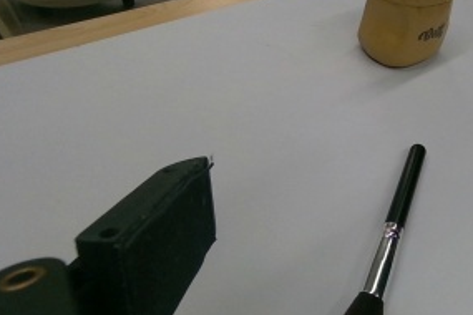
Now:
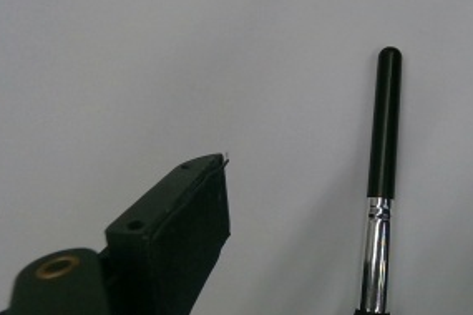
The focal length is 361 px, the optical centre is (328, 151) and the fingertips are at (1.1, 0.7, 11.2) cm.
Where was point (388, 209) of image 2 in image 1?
[398, 233]
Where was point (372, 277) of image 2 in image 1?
[376, 272]
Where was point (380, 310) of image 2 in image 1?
[377, 295]
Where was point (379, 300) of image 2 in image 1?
[377, 289]
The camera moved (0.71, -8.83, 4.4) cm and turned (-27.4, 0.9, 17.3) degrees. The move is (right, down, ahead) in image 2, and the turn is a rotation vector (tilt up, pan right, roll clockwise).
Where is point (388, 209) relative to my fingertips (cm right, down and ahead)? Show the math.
Same point in image 1: (398, 233)
Lens distortion: small
With the camera's turn undone = (398, 233) rotated by (27.4, -0.9, -17.3) degrees = (388, 35)
Shift in y = 35 - 209 = -174 px
Pixels from centre = 35 - 151 = -116 px
Depth = (focal length × move down - pixels from centre × move ahead) / shift = (361 × (-8.83) - (-116) × 4.4) / (-174) = (-3187.63 - (-510.4)) / (-174) = -2677.23 / (-174) = 15.4 cm
Right of the camera = (x - centre x) × depth / focal length = (388 - 328) × 15.4 / 361 = 2.6 cm
Down from the camera = (y - centre y) × depth / focal length = (209 - 151) × 15.4 / 361 = 2.5 cm
From the fingertips = (right, down, depth) - fingertips = (2.6, 2.5, 15.4) - (1.1, 0.7, 11.2) = (1.5, 1.8, 4.2) cm
Would the fingertips close on that exact spot? no
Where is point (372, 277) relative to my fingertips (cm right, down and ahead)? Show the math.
Same point in image 1: (376, 272)
Lens distortion: small
With the camera's turn undone = (376, 272) rotated by (27.4, -0.9, -17.3) degrees = (376, 79)
Shift in y = 79 - 277 = -198 px
Pixels from centre = 79 - 151 = -72 px
Depth = (focal length × move down - pixels from centre × move ahead) / shift = (361 × (-8.83) - (-72) × 4.4) / (-198) = (-3187.63 - (-316.8)) / (-198) = -2870.83 / (-198) = 14.5 cm
Right of the camera = (x - centre x) × depth / focal length = (372 - 328) × 14.5 / 361 = 1.8 cm
Down from the camera = (y - centre y) × depth / focal length = (277 - 151) × 14.5 / 361 = 5.1 cm
From the fingertips = (right, down, depth) - fingertips = (1.8, 5.1, 14.5) - (1.1, 0.7, 11.2) = (0.7, 4.4, 3.3) cm
Would the fingertips close on that exact spot? no
